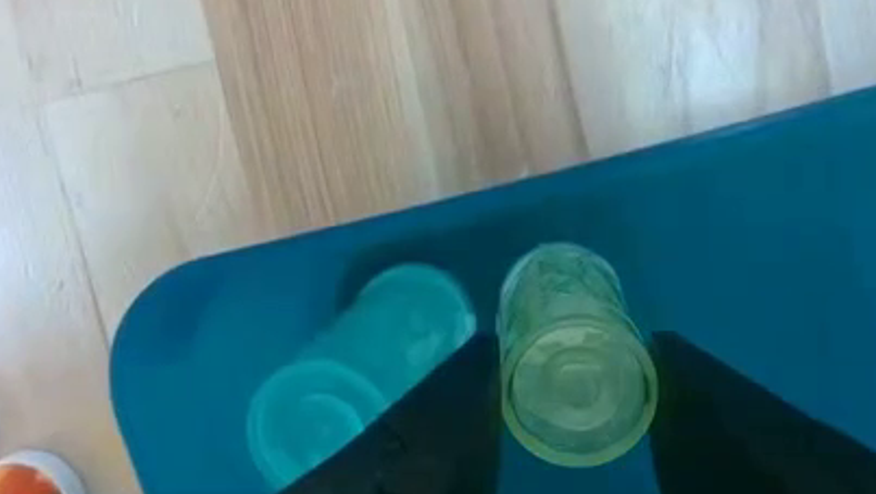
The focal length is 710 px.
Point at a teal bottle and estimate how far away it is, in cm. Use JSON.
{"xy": [355, 394], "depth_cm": 10.0}
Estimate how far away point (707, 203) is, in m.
0.156
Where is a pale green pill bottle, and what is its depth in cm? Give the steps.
Position in the image: (574, 366)
Edge pixels: (500, 358), (647, 350)
Span in pixels = sqrt((647 - 500)^2 + (358 - 350)^2) = 147 px
Real span: about 2.0 cm
Distance from the camera = focal length * real span / span in pixels = 710 * 2.0 / 147 = 9.7 cm
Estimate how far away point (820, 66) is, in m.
0.151
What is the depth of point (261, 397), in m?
0.101
